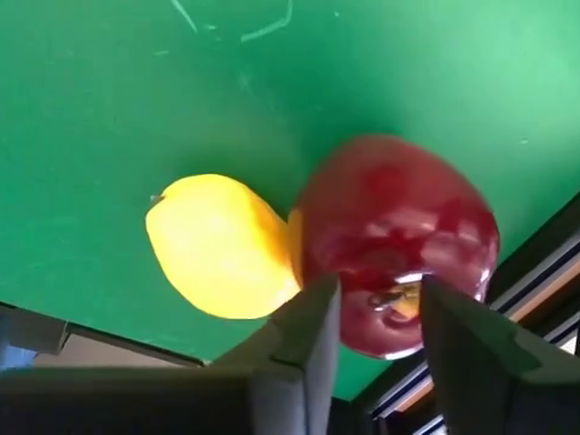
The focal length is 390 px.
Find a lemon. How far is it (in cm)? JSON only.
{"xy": [219, 247], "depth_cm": 14.6}
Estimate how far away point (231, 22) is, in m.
0.140
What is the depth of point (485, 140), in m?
0.177
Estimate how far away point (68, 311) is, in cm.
20.7
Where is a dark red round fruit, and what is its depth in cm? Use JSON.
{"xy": [395, 242], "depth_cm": 11.1}
